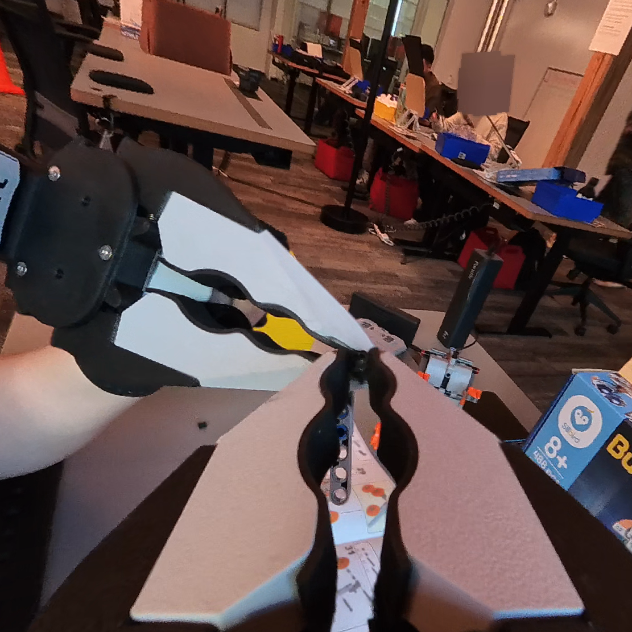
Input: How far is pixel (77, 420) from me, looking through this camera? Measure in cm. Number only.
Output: 37.8
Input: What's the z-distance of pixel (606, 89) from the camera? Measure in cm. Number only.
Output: 317.8
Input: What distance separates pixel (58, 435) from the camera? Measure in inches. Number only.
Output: 15.0
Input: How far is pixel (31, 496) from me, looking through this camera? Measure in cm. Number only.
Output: 40.6
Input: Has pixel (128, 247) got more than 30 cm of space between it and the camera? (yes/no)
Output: no
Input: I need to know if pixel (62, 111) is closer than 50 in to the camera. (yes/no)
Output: no
